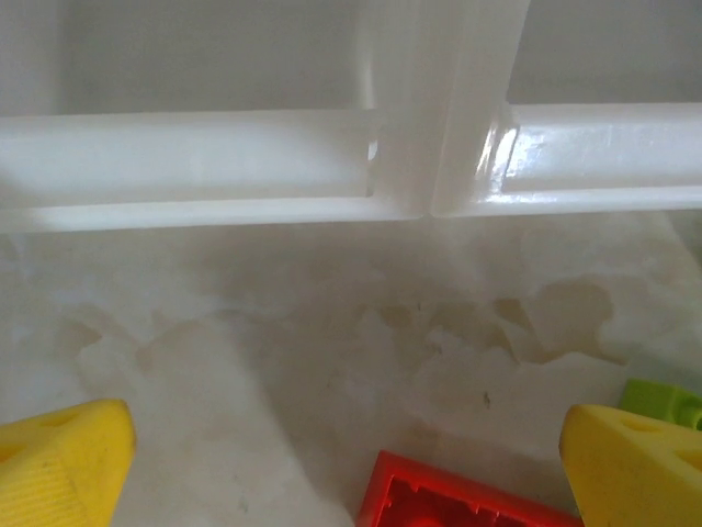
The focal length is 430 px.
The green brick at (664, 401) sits 12.7cm from the camera.
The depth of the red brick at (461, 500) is 11.9cm.
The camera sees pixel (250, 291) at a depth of 13.4cm.
